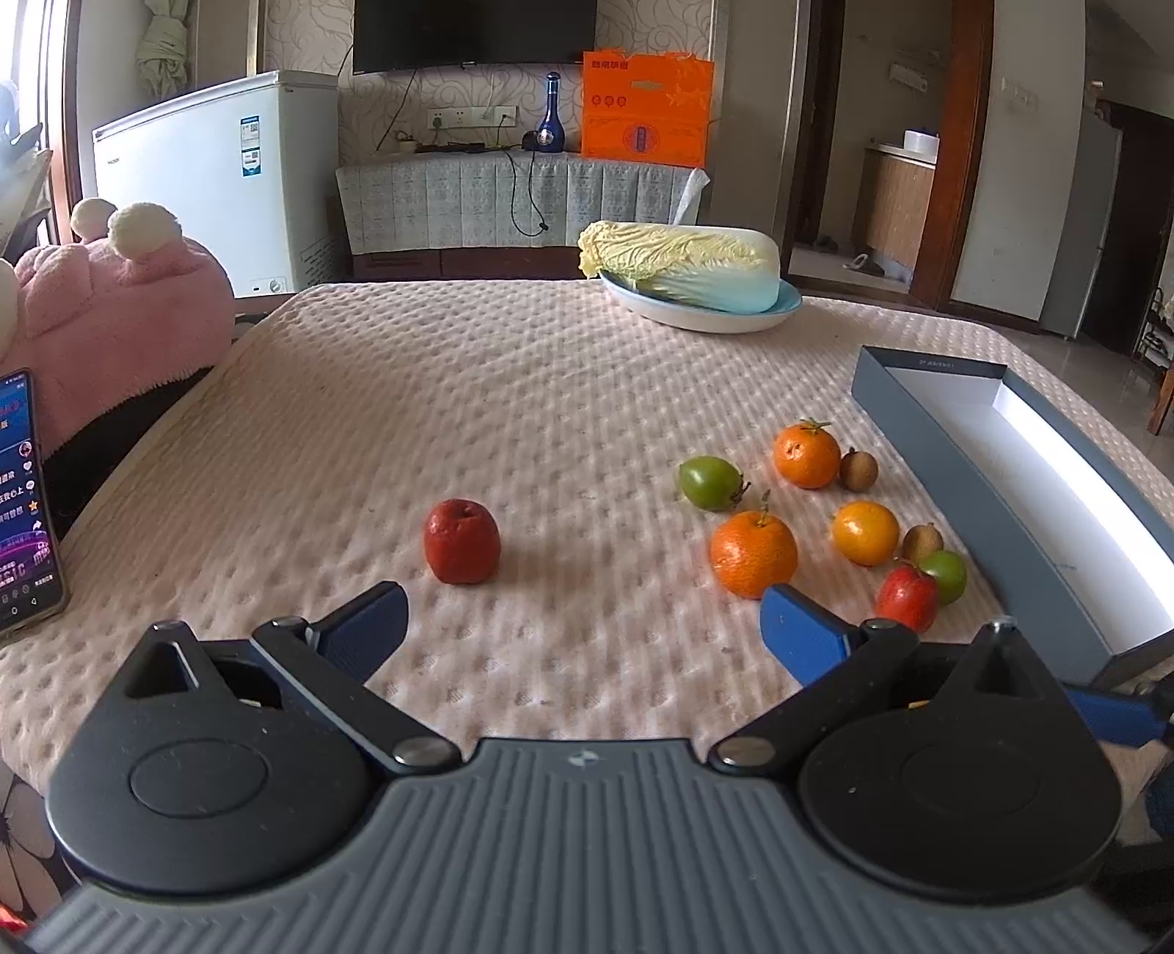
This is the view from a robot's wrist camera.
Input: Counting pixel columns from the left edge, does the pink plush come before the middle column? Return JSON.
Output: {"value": "yes"}
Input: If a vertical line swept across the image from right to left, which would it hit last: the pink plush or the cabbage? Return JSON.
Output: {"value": "the pink plush"}
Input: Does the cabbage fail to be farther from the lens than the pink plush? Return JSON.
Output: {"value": "no"}
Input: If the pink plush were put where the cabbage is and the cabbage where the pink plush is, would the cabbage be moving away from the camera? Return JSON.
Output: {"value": "no"}
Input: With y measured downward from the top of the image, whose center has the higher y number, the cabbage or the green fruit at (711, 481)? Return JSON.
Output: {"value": "the green fruit"}
